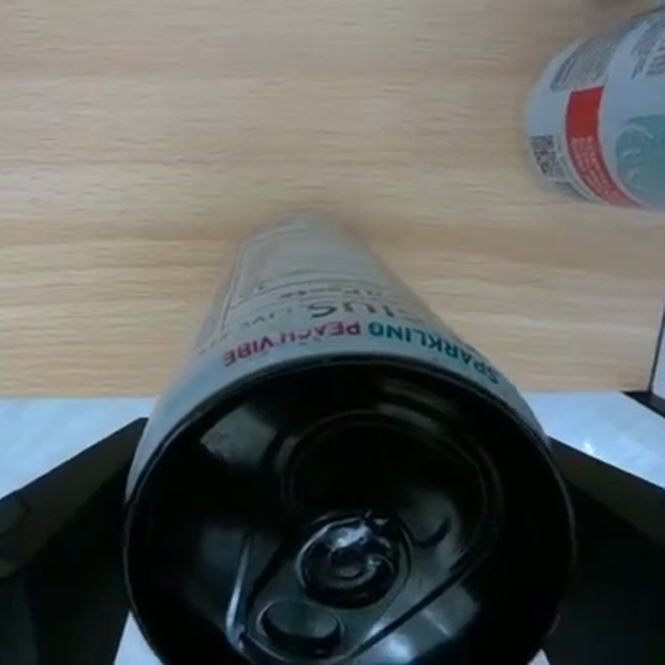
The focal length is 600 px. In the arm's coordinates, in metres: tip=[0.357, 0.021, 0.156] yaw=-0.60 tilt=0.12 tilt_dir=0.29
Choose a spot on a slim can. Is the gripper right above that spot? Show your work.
Slim can: at (350, 523)
Where the gripper would land: (313, 443)
Error right in the image: about -0.002 m
Error up in the image: about 0.006 m, after correcting for the viewing angle (in raw pixels, the point is below the landing spot)
Image right, in the arm's axes = (cos(yaw), sin(yaw)) = (cos(-0.60), sin(-0.60)) = (0.825, -0.565)
Image up, in the arm's axes = (-sin(yaw), cos(yaw)) = (0.565, 0.825)
Move = error right * image right + error up * image up = -0.002 * (0.825, -0.565) + 0.006 * (0.565, 0.825) = (0.002, 0.006) m
Goal = tip + move = (0.357, 0.021) + (0.002, 0.006) = (0.359, 0.027) m
Distance to move = sqrt(0.002^2 + 0.006^2) = 0.006 m
Lined up (within 0.02 m)? 0.006 < 0.02, so yes
